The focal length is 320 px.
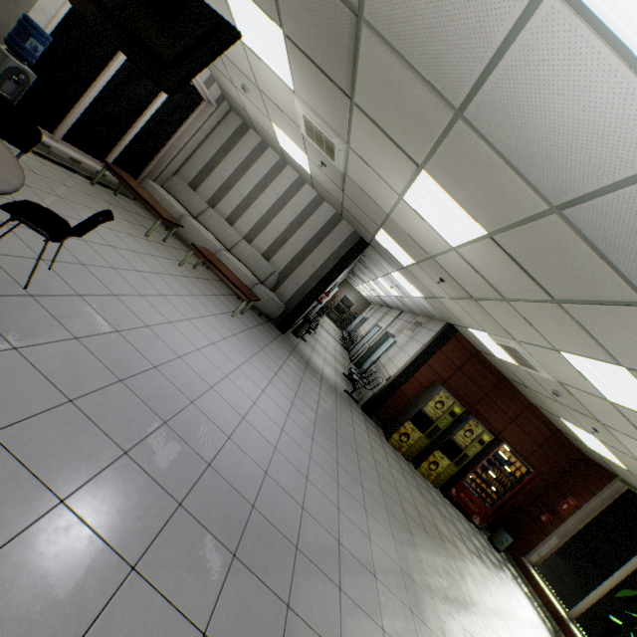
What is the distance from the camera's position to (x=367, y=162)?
14.0 feet

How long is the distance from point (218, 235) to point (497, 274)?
21.8ft

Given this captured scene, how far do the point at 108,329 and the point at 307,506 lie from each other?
2591mm

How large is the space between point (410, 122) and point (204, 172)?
7030 mm

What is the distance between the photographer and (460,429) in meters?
7.76

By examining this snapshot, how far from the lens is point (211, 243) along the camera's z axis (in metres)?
7.67

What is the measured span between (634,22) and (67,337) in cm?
372

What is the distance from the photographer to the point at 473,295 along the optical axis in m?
5.22

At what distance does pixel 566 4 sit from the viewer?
4.49 ft

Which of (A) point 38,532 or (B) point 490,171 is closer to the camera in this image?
(A) point 38,532

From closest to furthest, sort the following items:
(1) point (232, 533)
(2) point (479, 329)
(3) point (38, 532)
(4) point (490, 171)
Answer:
(3) point (38, 532) < (1) point (232, 533) < (4) point (490, 171) < (2) point (479, 329)

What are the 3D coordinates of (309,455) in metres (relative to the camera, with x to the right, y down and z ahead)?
(-0.12, 1.77, 4.13)

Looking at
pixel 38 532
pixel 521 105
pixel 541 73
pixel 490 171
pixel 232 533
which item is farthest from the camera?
pixel 490 171

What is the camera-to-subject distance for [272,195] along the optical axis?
8.34 meters

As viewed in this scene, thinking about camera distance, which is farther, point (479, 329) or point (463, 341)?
point (463, 341)

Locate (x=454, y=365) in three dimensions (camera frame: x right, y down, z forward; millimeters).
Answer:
(3599, 1252, 8438)

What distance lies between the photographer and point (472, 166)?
8.79ft

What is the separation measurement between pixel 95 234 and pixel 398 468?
6.99m

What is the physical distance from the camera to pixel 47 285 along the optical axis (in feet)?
9.34

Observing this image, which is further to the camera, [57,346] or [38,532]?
[57,346]

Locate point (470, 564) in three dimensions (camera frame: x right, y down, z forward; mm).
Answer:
(2634, 4275, 5527)

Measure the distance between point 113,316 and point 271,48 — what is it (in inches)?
141

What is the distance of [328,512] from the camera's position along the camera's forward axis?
344 centimetres
